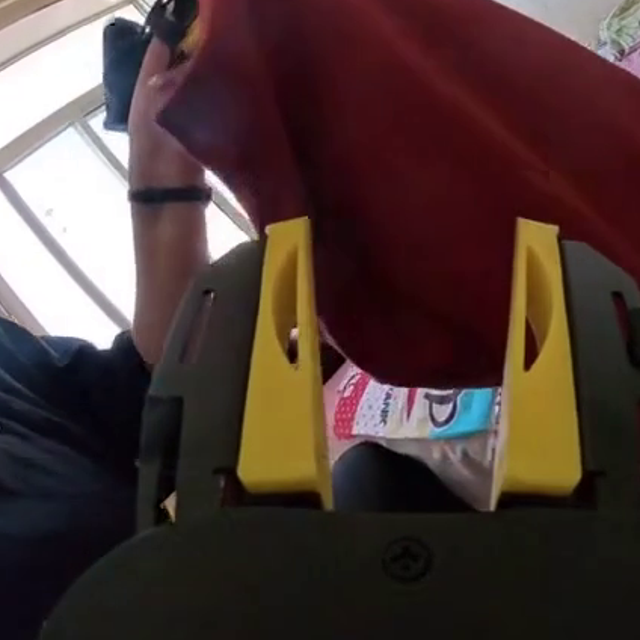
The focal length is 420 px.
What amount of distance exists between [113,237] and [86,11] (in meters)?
1.736

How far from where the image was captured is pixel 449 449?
0.597 metres

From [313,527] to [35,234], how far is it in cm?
259.0

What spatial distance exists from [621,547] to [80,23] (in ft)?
11.604

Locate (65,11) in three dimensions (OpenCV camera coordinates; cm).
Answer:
(-187.5, -192.8, 214.2)

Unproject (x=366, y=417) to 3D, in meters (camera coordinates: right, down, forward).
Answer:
(0.084, 0.191, 0.821)

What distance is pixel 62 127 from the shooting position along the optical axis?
2.205 meters

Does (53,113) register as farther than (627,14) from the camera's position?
Yes

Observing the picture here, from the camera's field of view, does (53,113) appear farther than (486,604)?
Yes

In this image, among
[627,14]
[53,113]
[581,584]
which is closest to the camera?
[581,584]

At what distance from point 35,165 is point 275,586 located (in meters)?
2.824

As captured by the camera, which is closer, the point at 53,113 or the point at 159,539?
the point at 159,539

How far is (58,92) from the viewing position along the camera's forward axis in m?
2.236

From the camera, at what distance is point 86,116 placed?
228.2cm

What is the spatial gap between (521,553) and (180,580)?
4.5cm

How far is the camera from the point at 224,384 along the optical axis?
8.2 centimetres

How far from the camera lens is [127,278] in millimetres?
2241

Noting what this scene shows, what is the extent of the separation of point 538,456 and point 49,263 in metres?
2.543

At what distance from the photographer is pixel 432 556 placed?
50 millimetres

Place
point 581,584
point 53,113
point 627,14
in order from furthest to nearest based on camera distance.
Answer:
point 53,113 > point 627,14 > point 581,584

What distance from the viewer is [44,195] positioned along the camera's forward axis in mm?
2128

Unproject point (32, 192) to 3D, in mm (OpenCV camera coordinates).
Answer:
(-1686, -626, 2103)

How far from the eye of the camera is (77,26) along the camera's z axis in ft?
7.536
